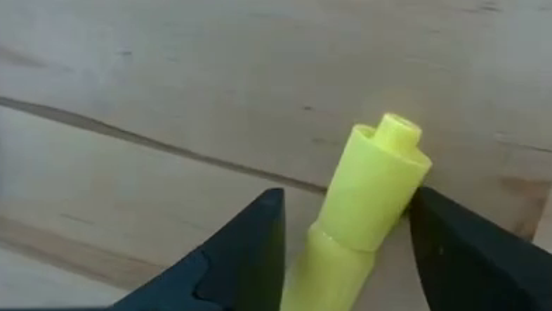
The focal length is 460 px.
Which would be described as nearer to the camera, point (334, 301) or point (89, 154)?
point (334, 301)

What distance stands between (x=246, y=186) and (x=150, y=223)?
1.19 inches

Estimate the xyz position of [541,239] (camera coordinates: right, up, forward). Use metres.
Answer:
(0.061, -0.019, 0.101)

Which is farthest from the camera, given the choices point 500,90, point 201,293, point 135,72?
point 135,72

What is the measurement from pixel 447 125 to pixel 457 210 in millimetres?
22

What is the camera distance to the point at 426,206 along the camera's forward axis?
0.311 feet

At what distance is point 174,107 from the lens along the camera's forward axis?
4.70 inches

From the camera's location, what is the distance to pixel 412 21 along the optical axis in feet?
0.324

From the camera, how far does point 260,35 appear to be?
0.109 metres

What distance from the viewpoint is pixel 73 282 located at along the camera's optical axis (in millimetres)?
141

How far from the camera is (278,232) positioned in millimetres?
89

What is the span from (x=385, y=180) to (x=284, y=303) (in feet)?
0.131

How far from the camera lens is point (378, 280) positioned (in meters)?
0.115

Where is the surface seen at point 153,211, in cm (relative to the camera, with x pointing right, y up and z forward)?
(-3.3, -1.5, 12.8)

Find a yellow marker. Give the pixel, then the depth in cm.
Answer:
(361,210), 10.0 cm

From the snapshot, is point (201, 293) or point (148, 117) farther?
point (148, 117)

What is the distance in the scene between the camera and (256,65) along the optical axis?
11.1cm
